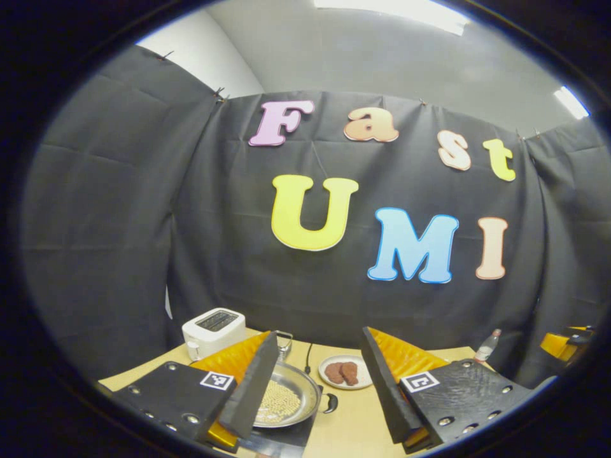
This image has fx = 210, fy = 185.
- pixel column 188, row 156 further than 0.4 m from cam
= Yes
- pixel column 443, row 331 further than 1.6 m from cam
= No
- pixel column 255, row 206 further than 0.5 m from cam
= Yes
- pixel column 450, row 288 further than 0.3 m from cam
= Yes
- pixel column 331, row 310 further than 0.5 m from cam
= Yes
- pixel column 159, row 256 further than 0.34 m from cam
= Yes
